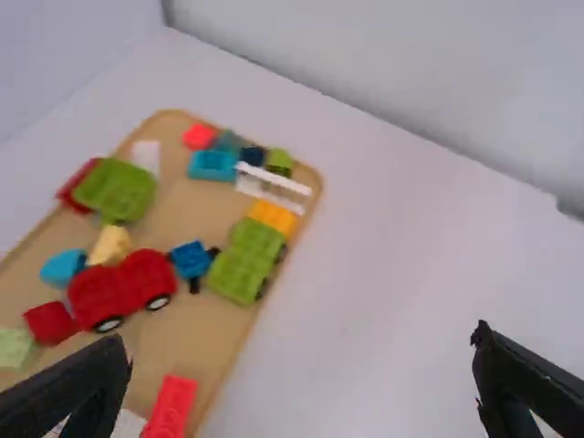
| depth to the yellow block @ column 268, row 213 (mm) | 434 |
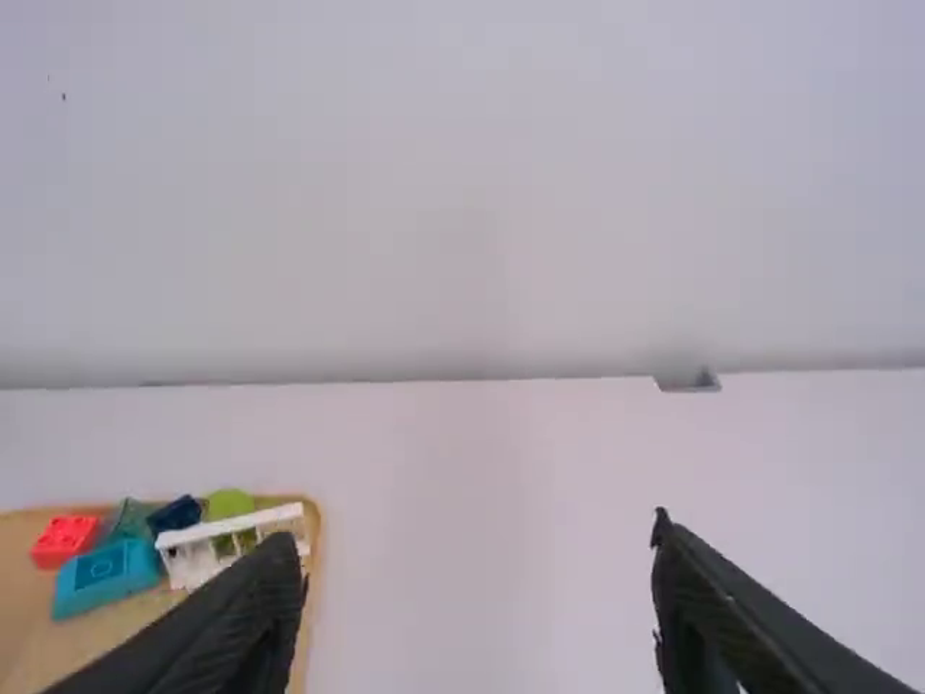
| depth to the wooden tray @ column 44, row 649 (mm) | 356 |
